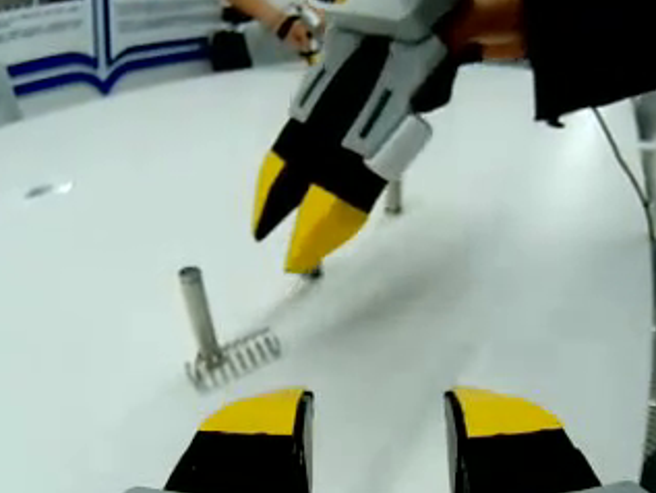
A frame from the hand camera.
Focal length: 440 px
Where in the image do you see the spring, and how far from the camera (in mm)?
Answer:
(239,355), 239mm
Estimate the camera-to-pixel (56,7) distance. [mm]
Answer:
1612
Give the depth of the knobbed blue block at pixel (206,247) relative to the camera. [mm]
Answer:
not in this picture
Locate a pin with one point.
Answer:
(195,315)
